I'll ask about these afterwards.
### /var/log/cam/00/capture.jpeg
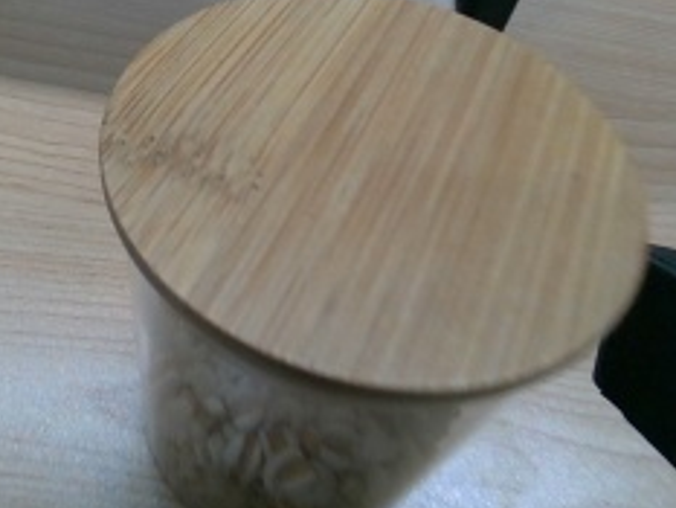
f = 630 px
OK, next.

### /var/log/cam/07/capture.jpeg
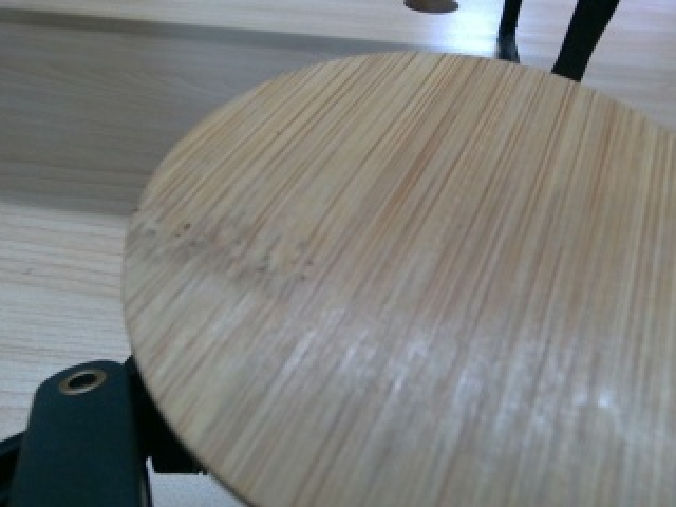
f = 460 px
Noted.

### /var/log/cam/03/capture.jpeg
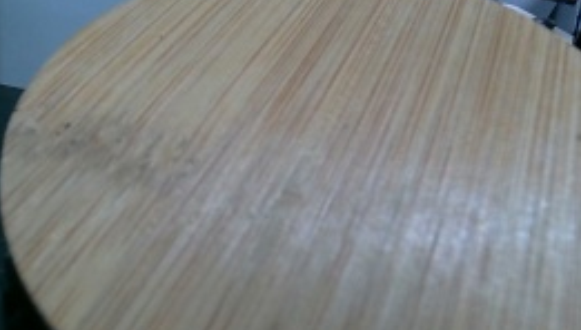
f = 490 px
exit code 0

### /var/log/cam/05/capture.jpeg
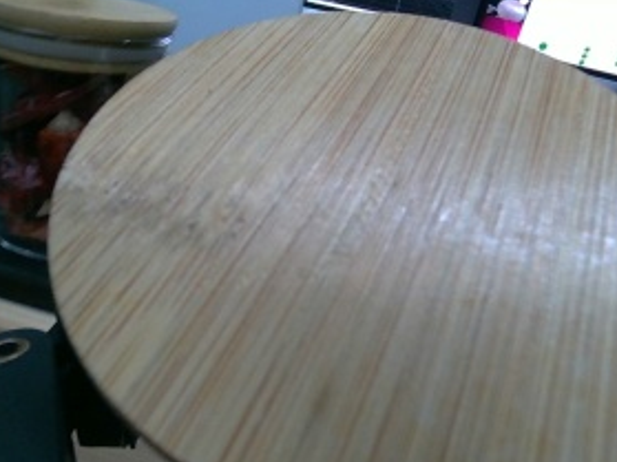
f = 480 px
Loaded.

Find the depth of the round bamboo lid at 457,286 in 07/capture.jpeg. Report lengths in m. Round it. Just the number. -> 0.07
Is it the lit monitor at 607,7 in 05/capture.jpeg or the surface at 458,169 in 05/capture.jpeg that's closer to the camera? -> surface at 458,169 in 05/capture.jpeg
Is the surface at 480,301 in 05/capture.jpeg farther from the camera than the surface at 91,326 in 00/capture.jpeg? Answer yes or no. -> No.
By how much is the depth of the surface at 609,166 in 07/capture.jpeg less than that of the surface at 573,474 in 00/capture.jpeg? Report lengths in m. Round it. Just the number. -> 0.08
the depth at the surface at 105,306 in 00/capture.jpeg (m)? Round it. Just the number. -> 0.16
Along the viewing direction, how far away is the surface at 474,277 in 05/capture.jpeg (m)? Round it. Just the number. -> 0.06
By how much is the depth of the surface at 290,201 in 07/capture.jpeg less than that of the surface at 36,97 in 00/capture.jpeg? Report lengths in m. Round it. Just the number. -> 0.12
